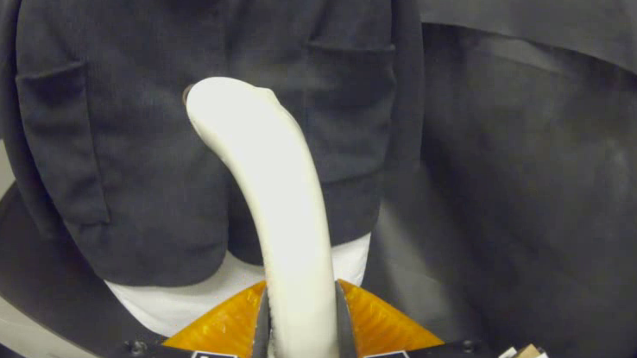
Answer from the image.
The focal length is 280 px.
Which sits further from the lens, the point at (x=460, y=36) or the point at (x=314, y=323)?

The point at (x=460, y=36)

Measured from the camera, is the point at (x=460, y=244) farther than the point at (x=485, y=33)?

Yes

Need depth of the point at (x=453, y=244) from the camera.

60.6 centimetres

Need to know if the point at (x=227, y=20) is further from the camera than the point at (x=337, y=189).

No

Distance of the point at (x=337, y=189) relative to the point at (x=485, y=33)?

40.7 centimetres

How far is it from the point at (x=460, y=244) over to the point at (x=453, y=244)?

2.3 centimetres

